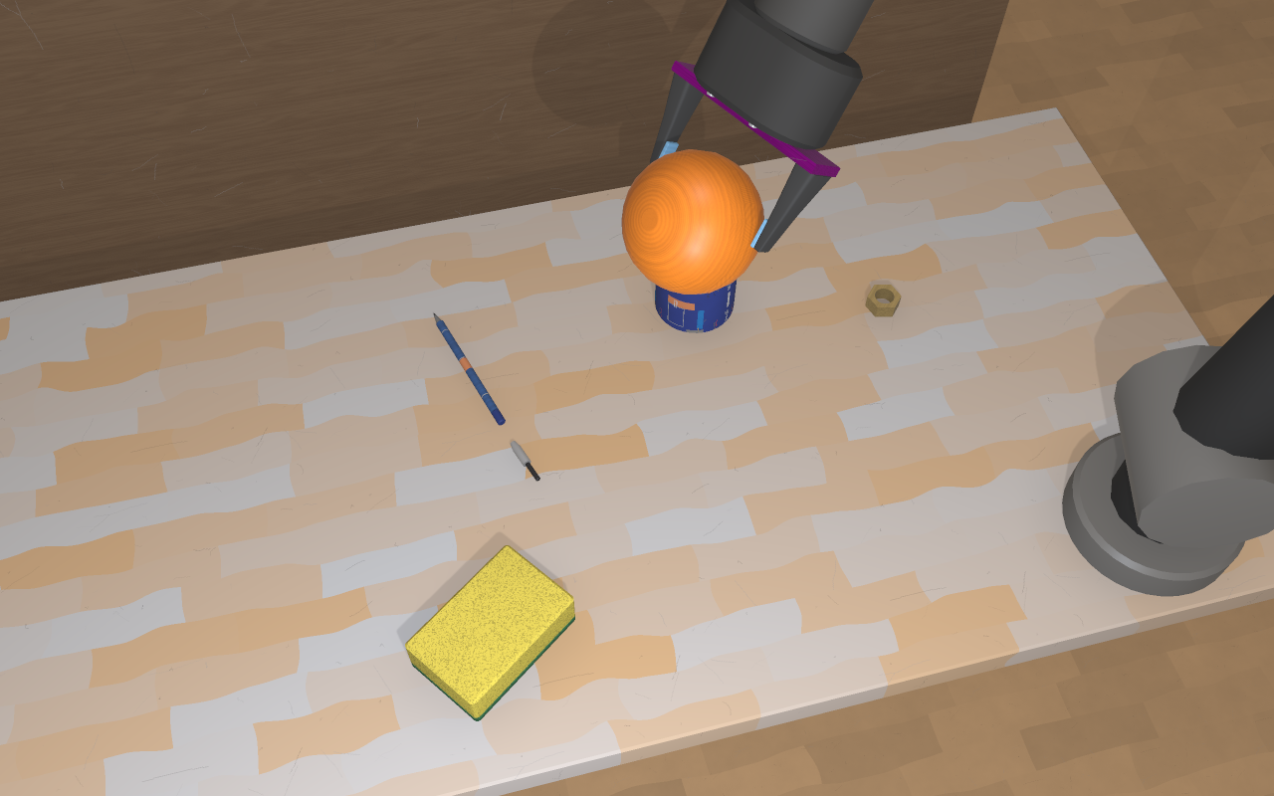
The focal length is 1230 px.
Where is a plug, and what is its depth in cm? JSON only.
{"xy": [524, 459], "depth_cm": 98.2}
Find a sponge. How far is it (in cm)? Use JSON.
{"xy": [491, 632], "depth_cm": 86.8}
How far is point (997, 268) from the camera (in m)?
1.106
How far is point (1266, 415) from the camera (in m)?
0.775
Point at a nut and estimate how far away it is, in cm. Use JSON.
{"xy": [883, 294], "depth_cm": 108.0}
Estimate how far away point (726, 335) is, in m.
1.061
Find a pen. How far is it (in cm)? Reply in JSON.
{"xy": [470, 371], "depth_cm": 102.9}
